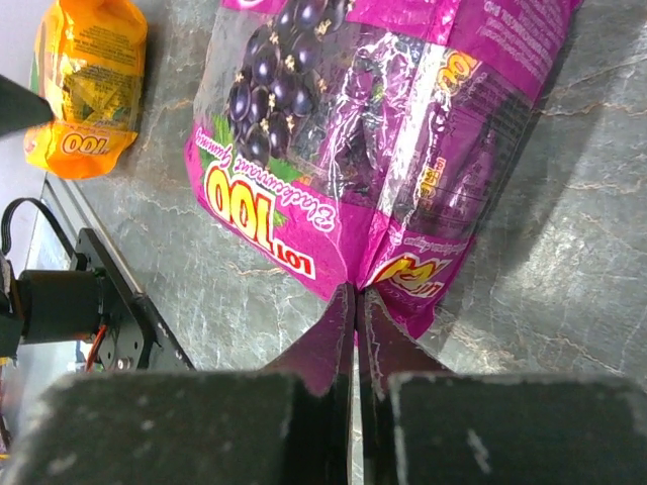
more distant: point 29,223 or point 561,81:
point 29,223
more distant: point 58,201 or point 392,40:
point 58,201
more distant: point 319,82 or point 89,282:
point 89,282
